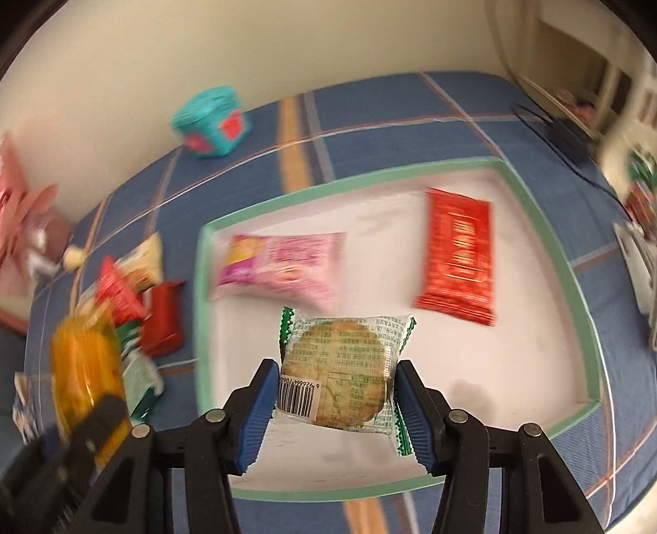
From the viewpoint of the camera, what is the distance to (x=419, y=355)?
0.554ft

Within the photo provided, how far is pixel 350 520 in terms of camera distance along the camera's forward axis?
0.404 feet

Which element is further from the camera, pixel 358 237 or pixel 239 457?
pixel 358 237

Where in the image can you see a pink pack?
[281, 267]

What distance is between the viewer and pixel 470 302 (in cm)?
16.7

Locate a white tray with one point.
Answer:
(553, 233)

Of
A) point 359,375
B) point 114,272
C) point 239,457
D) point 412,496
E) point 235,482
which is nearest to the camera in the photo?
point 239,457

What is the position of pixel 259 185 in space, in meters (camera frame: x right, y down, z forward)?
(-0.075, -0.089, 0.273)

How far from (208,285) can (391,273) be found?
0.494 ft

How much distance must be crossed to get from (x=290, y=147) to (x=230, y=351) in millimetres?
233

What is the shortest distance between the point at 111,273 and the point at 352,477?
0.891 ft

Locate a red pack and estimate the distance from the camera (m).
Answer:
(458, 254), 0.183 m

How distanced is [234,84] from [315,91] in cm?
14.2

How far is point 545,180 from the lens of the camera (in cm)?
21.2

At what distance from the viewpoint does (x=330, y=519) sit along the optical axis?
12.6 centimetres

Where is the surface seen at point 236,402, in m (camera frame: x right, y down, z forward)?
(-0.032, 0.046, 0.079)

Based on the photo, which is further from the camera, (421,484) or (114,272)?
(114,272)

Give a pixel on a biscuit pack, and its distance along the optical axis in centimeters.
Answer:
(344, 371), 10.5 centimeters

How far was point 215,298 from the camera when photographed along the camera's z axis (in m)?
0.208

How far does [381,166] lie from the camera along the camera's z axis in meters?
0.251

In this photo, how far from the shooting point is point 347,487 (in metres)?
0.135
